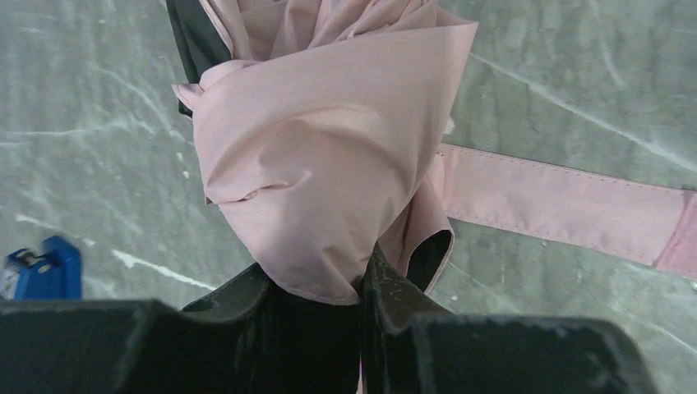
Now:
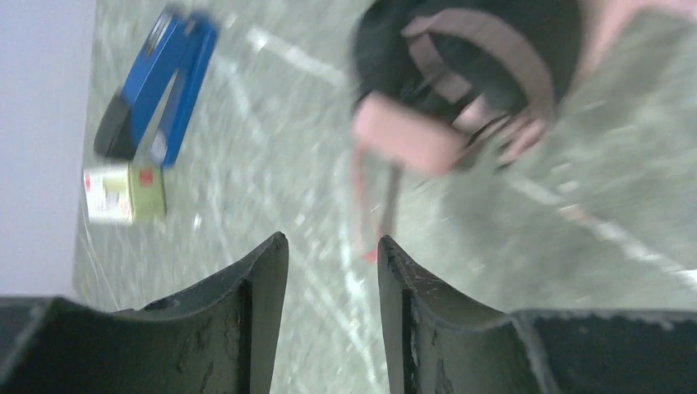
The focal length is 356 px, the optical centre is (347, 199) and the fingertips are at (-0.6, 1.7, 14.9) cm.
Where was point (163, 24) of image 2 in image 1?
[15, 275]
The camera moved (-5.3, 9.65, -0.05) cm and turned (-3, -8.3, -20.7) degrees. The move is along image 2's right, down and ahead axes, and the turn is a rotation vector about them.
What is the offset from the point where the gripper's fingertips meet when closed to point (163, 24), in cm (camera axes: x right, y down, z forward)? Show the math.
Same point in image 1: (15, 275)
Lens distortion: small
Without the rotation = (15, 275) rotated by (3, 8.3, 20.7) degrees = (99, 149)
Shift in y = 149 - 24 = 125 px
Pixels from centre = 149 - 199 = -50 px
Depth = (focal length × move down - pixels from centre × move ahead) / shift = (356 × 9.65 - (-50) × (-0.05)) / 125 = (3435.4 - 2.5) / 125 = 3432.9 / 125 = 27.5 cm
Right of the camera ≈ -14.4 cm
Down from the camera ≈ -13.7 cm
Offset = (right, down, depth) - fingertips = (-14.4, -13.7, 27.5) - (-0.6, 1.7, 14.9) = (-13.8, -15.4, 12.6) cm
If I closed now, would that point be between the fingertips? no
